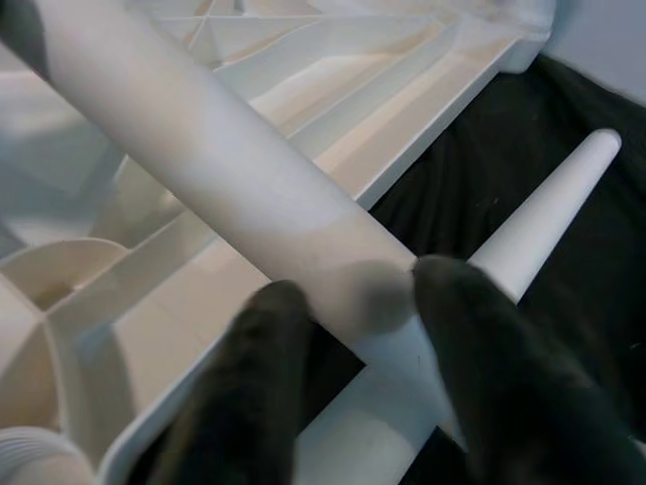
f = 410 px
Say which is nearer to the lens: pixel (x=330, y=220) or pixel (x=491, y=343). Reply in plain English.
Pixel (x=491, y=343), I think.
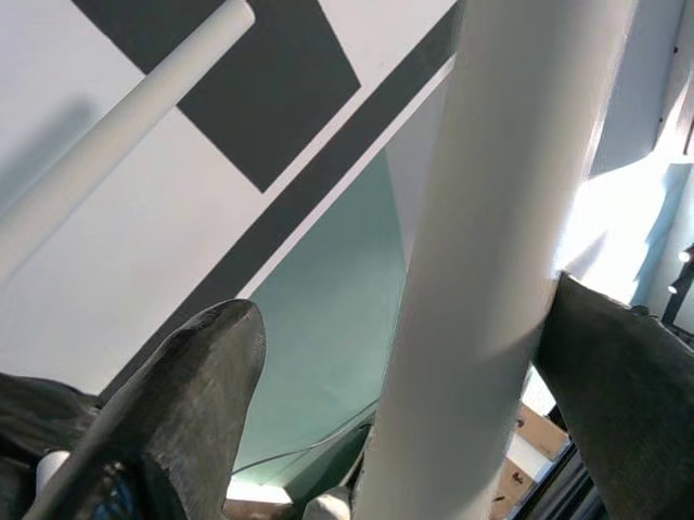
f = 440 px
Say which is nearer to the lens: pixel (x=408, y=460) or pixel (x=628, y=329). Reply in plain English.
Pixel (x=628, y=329), I think.
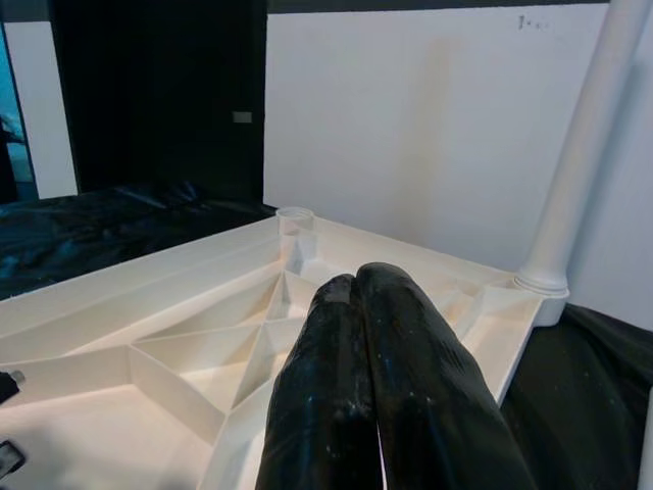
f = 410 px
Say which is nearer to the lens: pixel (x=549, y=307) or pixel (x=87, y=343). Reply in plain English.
Pixel (x=87, y=343), I think.
